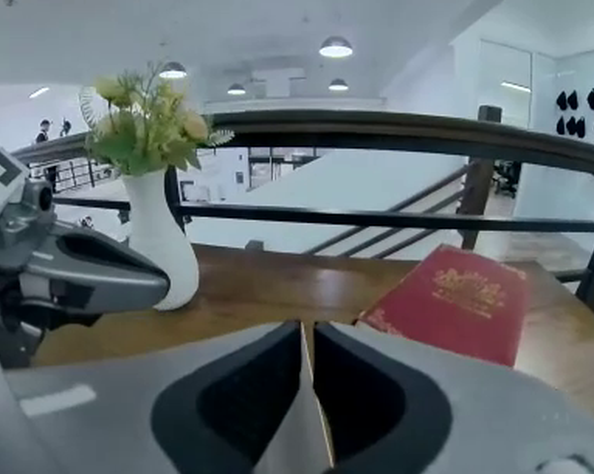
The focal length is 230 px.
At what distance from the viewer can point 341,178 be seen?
2.012m

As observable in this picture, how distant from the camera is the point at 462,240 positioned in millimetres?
1899

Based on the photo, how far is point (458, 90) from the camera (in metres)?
2.132

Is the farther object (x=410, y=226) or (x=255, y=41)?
(x=255, y=41)

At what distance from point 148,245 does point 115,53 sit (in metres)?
5.581

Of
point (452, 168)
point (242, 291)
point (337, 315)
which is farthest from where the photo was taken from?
point (452, 168)

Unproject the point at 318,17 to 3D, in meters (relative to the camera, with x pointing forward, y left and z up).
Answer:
(2.857, -0.336, 3.567)

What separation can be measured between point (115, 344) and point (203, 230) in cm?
208.0

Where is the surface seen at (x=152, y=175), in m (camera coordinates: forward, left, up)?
(0.263, 0.183, 0.073)

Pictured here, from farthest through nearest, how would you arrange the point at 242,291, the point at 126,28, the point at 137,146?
the point at 126,28 → the point at 242,291 → the point at 137,146

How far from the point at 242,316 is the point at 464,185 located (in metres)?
2.242

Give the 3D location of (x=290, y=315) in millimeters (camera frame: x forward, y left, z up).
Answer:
(333, 9, -113)

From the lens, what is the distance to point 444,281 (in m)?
0.309

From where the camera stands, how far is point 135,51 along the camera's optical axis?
10.626 ft

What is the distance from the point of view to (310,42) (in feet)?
10.996

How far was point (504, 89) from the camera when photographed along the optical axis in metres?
2.110

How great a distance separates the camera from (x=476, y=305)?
25.4 centimetres

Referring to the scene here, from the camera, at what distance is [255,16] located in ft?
9.387

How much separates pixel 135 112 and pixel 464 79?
11.007 feet

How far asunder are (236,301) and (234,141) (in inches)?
13.31

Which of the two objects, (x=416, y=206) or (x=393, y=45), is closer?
(x=416, y=206)

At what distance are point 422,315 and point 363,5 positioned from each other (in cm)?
447.9

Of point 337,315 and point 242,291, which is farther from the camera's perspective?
point 242,291
